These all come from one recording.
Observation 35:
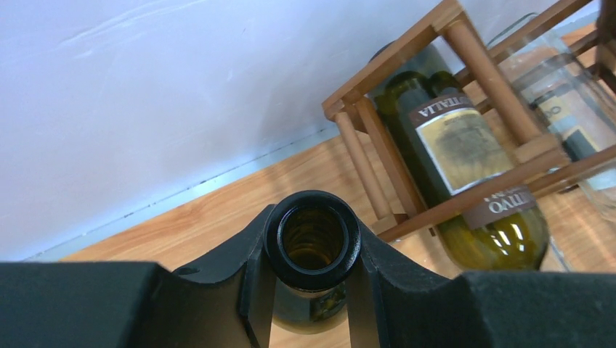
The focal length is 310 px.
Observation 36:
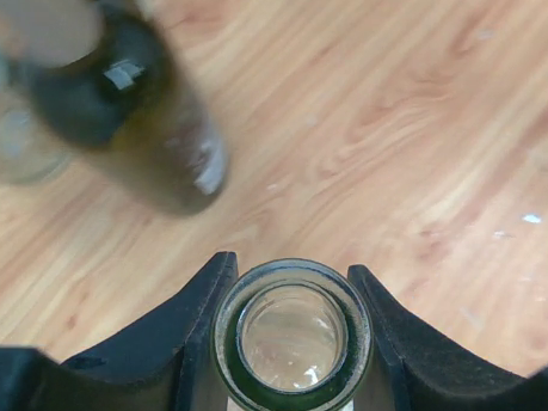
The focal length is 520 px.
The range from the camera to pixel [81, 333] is 15.8 inches.
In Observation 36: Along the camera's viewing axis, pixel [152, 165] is 10.7 inches out.
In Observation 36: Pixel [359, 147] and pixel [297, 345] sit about 12.7 inches from each other.
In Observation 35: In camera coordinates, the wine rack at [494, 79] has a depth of 7.5 inches.
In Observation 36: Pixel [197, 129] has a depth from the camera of 11.4 inches.
